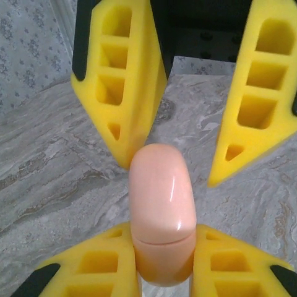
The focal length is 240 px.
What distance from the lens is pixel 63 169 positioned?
40.8 cm

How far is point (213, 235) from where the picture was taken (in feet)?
0.25

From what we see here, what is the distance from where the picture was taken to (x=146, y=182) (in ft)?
0.23

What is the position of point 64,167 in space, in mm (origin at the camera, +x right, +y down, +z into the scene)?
(-139, 32, 411)

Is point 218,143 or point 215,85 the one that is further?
point 215,85

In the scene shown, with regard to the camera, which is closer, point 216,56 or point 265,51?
point 265,51

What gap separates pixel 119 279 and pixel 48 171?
388mm

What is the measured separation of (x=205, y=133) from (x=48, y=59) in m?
0.57

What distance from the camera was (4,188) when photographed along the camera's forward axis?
1.291 feet

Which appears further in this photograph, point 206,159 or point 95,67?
point 206,159

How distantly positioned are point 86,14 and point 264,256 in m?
0.10

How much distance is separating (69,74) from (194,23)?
28.53 inches

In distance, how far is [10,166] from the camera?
17.31 inches

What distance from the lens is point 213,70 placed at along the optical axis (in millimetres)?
675

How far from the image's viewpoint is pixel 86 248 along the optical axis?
7.0cm

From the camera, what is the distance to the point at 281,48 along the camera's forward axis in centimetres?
7.8

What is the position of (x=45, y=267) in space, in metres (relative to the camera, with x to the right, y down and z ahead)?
(-0.026, 0.030, 0.062)
